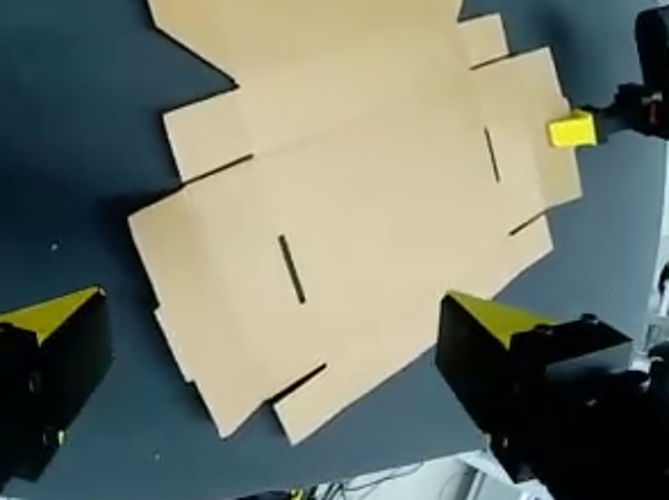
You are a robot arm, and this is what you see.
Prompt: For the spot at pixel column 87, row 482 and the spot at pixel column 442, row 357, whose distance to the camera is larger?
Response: the spot at pixel column 87, row 482

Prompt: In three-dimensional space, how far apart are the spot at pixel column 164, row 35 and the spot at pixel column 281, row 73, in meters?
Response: 0.069 metres

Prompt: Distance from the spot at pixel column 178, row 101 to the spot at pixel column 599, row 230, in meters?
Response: 0.495 metres

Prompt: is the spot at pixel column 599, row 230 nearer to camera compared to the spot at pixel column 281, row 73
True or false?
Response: false

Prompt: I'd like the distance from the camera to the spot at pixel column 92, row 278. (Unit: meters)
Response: 0.215 metres

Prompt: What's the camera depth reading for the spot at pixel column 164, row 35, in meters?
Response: 0.212 metres

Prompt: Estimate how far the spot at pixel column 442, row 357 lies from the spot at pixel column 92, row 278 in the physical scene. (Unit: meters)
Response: 0.173 metres

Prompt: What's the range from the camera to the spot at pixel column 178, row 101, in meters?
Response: 0.224 metres

